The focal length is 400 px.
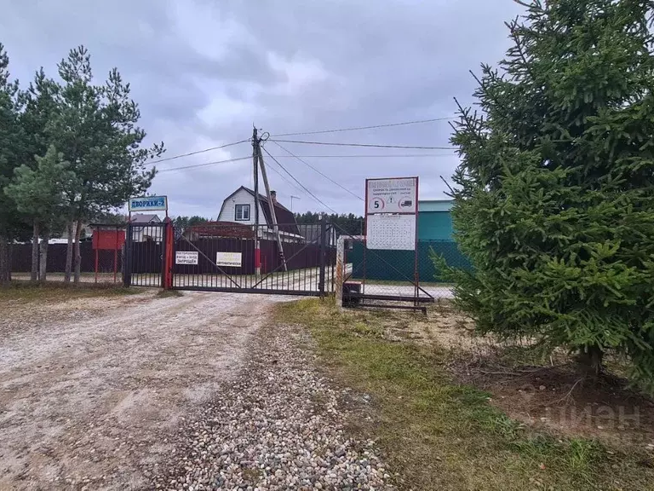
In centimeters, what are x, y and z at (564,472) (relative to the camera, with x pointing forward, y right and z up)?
(245, 137, -132)

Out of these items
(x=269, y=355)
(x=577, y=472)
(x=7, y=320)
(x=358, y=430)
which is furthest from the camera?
(x=7, y=320)

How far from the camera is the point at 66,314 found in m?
7.50

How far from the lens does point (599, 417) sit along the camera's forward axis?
3.20 m

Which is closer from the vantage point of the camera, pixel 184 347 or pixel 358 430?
pixel 358 430

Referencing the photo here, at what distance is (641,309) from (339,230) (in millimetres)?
6755

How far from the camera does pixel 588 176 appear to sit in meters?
3.43

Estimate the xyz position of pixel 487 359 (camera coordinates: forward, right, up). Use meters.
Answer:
(4.73, 1.81, -1.30)

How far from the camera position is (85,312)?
25.3 ft

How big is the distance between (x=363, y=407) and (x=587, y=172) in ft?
8.55

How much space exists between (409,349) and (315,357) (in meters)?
1.28

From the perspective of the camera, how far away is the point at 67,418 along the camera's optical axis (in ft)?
9.49

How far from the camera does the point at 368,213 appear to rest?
808cm

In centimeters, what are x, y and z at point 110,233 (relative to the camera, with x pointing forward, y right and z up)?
(1183, -672, 38)

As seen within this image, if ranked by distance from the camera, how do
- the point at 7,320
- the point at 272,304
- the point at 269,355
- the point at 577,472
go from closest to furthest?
the point at 577,472
the point at 269,355
the point at 7,320
the point at 272,304

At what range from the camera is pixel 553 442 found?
2.78m

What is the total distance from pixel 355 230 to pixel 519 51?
53456mm

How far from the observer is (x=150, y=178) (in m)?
11.5

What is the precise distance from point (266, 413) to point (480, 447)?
1.55m

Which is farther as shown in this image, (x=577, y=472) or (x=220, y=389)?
(x=220, y=389)

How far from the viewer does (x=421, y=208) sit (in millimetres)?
18240

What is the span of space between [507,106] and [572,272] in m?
1.67

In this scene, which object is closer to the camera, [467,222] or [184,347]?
[467,222]
